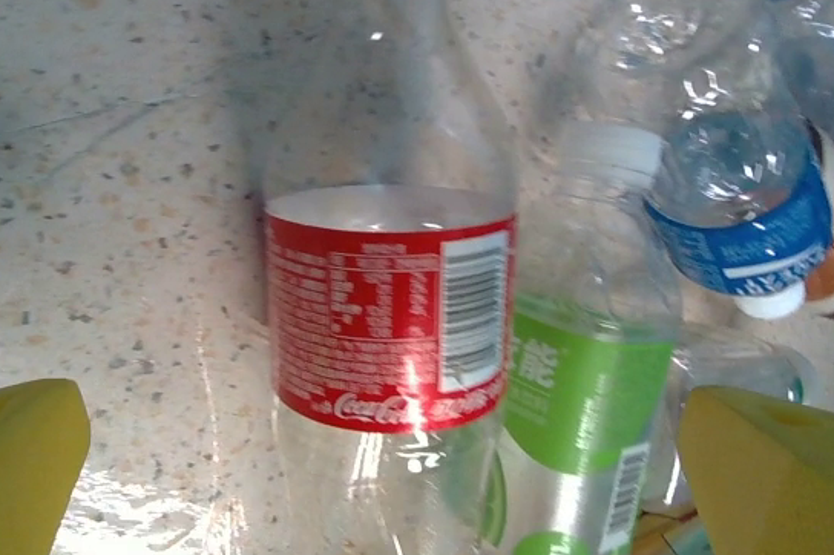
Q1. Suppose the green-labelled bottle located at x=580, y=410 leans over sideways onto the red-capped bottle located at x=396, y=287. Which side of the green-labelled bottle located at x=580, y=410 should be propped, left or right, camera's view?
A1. left

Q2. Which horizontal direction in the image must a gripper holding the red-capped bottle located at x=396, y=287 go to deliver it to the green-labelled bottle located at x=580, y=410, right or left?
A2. right

